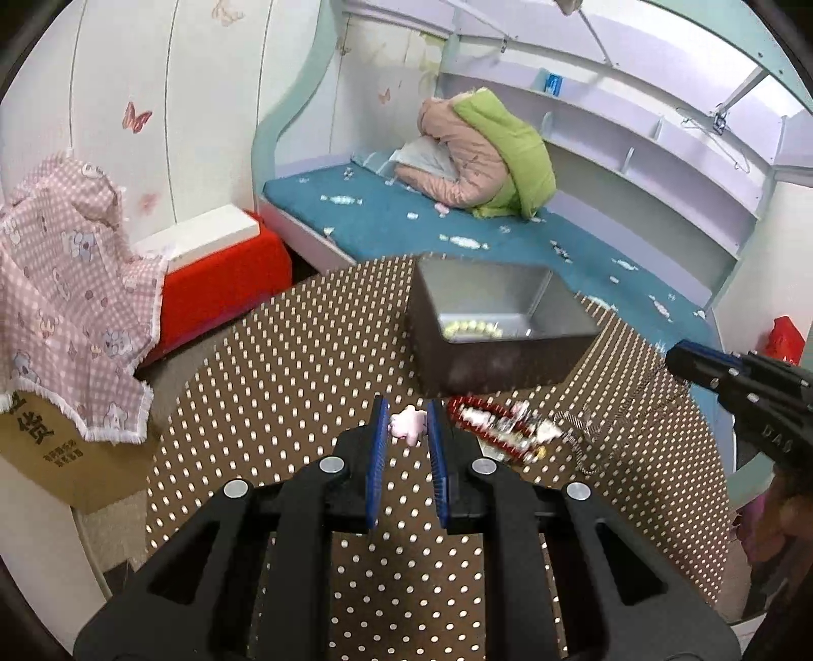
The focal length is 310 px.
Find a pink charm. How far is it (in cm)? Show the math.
Position in the image: (407, 425)
Edges: (399, 438), (417, 410)
Size in the image = √((417 − 399)² + (438 − 410)²) = 33 px
Real size ≈ 1.4 cm
Distance = focal length × real size ÷ size in the image = 310 × 1.4 ÷ 33 = 13.2 cm
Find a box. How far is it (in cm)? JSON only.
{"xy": [540, 356], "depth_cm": 22.2}
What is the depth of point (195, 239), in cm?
89.1
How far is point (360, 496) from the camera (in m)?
0.067
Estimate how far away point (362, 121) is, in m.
1.340
